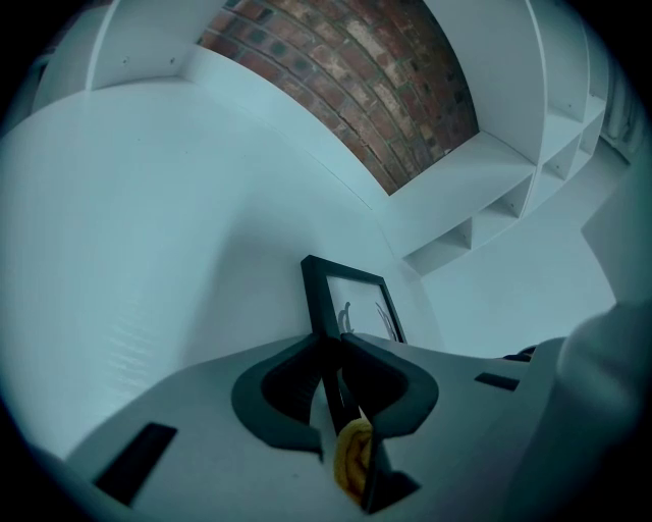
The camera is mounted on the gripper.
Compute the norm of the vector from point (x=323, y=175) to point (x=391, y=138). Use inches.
about 12.2 inches
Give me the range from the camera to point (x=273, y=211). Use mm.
about 138 millimeters
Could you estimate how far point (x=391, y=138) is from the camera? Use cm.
about 40.1 centimeters
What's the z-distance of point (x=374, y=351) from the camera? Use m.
about 0.072 meters
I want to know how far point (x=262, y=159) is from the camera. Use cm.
about 17.1 centimeters
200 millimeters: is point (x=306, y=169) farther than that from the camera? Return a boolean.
true
